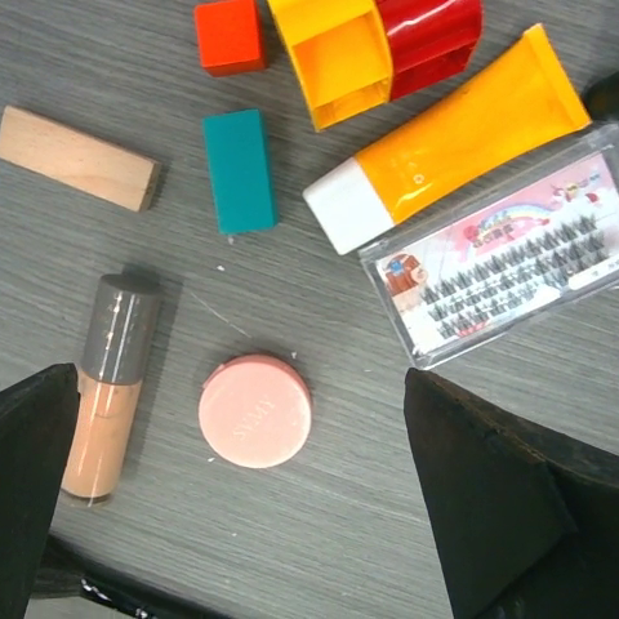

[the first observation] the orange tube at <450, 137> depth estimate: 22.9 centimeters
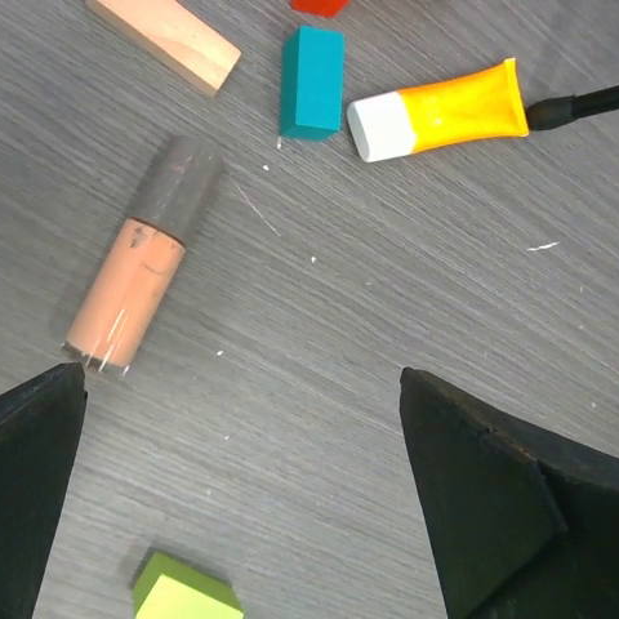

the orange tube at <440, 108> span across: 3.4 centimeters
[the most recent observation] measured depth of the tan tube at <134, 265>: 25.2 centimeters
